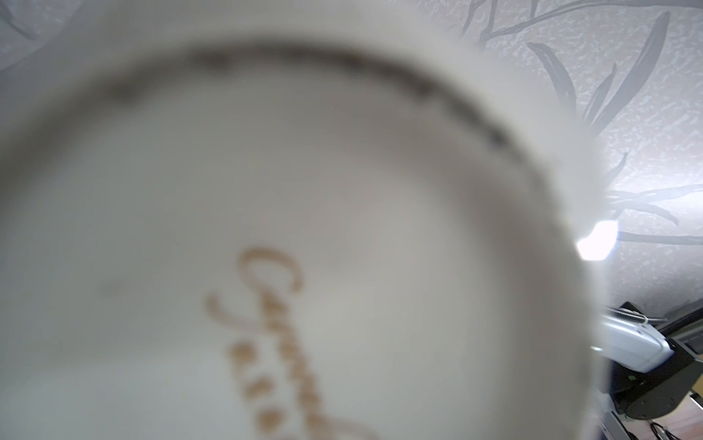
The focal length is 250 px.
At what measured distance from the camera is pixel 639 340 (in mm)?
321

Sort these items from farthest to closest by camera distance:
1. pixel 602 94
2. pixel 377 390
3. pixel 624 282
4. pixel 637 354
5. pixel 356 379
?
pixel 624 282, pixel 602 94, pixel 637 354, pixel 377 390, pixel 356 379

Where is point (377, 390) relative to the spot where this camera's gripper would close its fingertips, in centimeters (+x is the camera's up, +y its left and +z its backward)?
(-9.3, -2.5, -12.8)

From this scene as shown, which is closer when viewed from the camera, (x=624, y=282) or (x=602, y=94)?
(x=602, y=94)

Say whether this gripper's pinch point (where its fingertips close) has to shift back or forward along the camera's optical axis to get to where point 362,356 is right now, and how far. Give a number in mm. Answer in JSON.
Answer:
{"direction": "forward", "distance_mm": 130}

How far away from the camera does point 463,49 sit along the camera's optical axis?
0.66m

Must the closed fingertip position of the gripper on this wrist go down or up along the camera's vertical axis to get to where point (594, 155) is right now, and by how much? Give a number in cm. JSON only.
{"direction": "up", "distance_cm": 19.3}

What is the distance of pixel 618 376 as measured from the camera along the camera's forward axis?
355mm

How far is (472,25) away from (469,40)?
0.03 metres

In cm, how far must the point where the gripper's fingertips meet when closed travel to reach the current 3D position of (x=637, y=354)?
45.7

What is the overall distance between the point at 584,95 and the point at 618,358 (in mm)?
535

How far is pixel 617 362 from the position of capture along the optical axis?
0.36 metres

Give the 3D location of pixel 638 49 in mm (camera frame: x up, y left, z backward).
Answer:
(339, -616, -527)

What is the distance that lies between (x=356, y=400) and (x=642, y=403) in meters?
0.52

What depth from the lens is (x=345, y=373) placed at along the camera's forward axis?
0.254ft

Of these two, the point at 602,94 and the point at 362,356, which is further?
the point at 602,94

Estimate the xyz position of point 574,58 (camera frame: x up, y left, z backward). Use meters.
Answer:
(0.344, -0.516, -0.566)

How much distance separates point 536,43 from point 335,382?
0.80 m

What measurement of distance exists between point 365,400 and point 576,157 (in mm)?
797

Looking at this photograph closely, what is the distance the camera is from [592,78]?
562mm

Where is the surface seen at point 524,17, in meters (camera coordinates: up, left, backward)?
(0.445, -0.413, -0.582)

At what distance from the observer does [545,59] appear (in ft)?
1.92

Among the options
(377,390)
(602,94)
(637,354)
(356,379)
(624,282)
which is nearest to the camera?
(356,379)

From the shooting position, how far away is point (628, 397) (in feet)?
1.14

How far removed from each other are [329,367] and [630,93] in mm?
811

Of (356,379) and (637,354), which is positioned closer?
(356,379)

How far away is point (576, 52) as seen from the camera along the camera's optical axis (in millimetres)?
563
